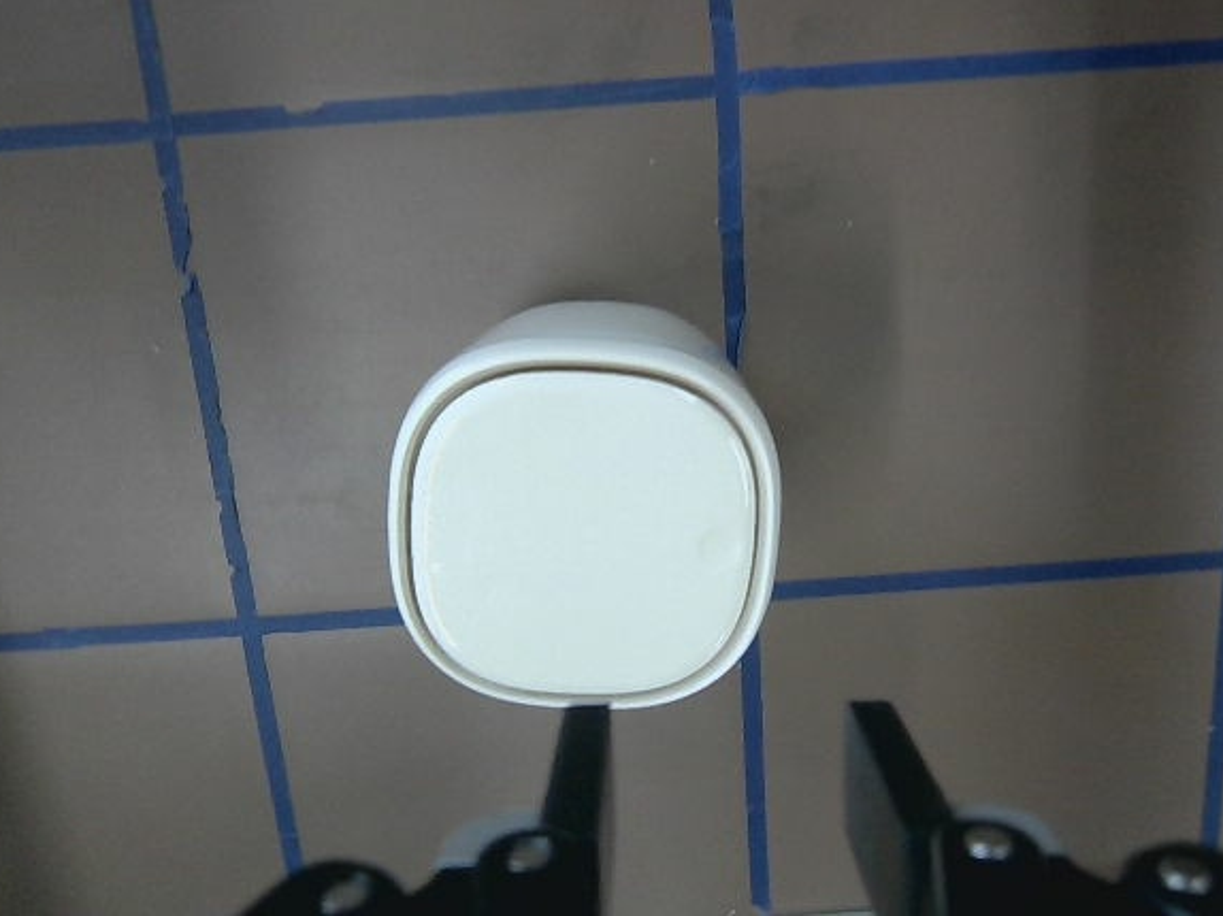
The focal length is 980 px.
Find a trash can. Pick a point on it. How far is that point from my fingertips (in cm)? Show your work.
Where the fingertips would meet: at (729, 768), depth ≈ 16.0 cm
Trash can: at (586, 546), depth ≈ 32.7 cm
Ahead = object depth - fingertip depth = 32.7 - 16.0 = 16.7 cm
Right of the fingertips ≈ -3.6 cm
Down from the fingertips ≈ -1.1 cm
Distance = √(ahead² + right² + down²) = √(16.7² + (-3.6)² + (-1.1)²) = 17.1 cm
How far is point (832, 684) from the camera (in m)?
0.491
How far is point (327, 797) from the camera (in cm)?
50.4
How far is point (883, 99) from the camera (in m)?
0.421
